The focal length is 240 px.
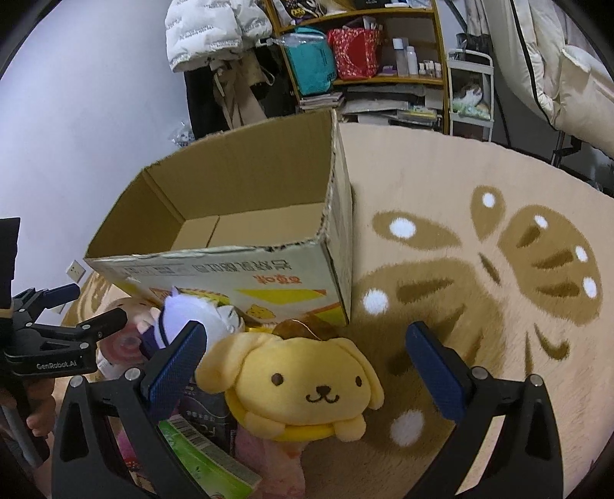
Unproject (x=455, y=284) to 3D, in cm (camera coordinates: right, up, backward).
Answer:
(12.6, -2.5, -17.1)

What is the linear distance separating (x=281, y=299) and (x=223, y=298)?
0.046 meters

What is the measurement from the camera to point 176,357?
7.4 centimetres

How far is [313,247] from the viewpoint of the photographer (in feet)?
0.317

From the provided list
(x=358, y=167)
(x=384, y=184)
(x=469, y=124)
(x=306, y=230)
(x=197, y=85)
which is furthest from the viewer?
(x=197, y=85)

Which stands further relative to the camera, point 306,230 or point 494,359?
point 306,230

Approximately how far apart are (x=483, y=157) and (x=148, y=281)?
1.492ft

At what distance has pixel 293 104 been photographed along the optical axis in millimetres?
1015

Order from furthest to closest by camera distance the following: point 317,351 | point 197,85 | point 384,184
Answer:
1. point 197,85
2. point 384,184
3. point 317,351

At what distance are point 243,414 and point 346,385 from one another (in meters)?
0.058

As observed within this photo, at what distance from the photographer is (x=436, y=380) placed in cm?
7.0

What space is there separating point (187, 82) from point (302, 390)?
1253 millimetres

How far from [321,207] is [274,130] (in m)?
0.098

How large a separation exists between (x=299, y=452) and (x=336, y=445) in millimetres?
27

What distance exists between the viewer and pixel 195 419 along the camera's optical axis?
0.131m

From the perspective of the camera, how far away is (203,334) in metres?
0.100

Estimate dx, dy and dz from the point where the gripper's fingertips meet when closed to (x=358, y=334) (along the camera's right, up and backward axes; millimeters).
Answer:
(39, -25, -42)

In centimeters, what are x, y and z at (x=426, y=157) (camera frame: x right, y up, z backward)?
(17.7, 14.2, -29.6)

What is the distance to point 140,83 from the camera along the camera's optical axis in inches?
28.66

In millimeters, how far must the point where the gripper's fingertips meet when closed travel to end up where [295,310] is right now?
31

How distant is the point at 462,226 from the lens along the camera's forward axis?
20.3 centimetres

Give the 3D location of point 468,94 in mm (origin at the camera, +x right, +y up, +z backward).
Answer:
(658, 651, -621)

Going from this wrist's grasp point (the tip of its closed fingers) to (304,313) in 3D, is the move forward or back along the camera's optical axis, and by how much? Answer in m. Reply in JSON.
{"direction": "forward", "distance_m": 0.031}

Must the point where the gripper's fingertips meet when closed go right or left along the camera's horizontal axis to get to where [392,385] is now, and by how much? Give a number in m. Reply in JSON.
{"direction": "right", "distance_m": 0.059}

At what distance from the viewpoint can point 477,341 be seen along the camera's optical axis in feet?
0.453

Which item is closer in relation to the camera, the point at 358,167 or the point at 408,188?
the point at 408,188

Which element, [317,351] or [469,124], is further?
[469,124]
